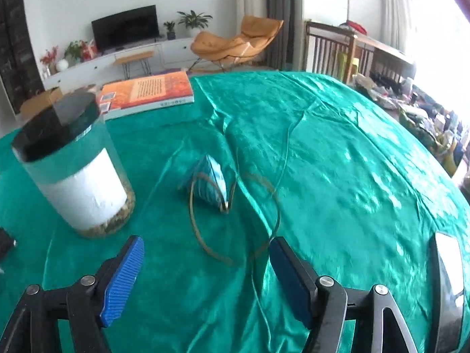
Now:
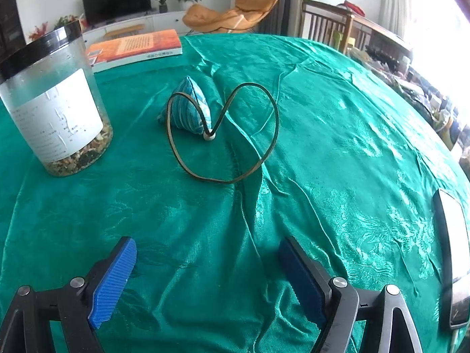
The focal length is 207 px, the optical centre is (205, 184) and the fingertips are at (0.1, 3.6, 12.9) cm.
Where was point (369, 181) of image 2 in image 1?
[366, 240]
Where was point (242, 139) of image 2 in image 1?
[254, 213]
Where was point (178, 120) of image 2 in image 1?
[197, 192]
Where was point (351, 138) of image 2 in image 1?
[353, 195]
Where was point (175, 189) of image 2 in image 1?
[197, 262]
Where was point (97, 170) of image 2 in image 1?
[124, 237]
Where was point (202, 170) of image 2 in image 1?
[219, 245]
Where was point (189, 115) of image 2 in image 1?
[207, 192]
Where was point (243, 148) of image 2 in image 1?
[254, 219]
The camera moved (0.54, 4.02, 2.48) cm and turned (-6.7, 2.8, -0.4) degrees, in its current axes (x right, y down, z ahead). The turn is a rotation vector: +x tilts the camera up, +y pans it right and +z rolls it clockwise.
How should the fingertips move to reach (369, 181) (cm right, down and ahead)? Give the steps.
Same point in image 1: (366, 240)
Lens distortion: too large to triangulate
Depth ≈ 14.3 cm
Right of the camera ≈ 14.7 cm
Down from the camera ≈ -0.2 cm
Offset = (right, down, depth) - fingertips = (14.7, -0.2, 14.3) - (0.1, 3.6, 12.9) = (14.6, -3.8, 1.4) cm
Is that point where the fingertips would close? no
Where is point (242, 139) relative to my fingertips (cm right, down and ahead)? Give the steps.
Same point in image 1: (254, 213)
Lens distortion: small
Corrected for the turn = (254, 213) rotated by (6.7, -2.8, 0.4) degrees = (243, 189)
Shift in y = 189 - 139 = 50 px
Pixels from centre = 189 - 184 = 5 px
Depth = (focal length · move down - pixels from centre · move ahead) / shift = (207 · 4.02 - 5 · 2.48) / 50 = (832.14 - 12.4) / 50 = 819.74 / 50 = 16.4 cm
Right of the camera ≈ 3.1 cm
Down from the camera ≈ -3.6 cm
Offset = (right, down, depth) - fingertips = (3.1, -3.6, 16.4) - (0.1, 3.6, 12.9) = (3.0, -7.2, 3.5) cm
Is that point where the fingertips would close? no
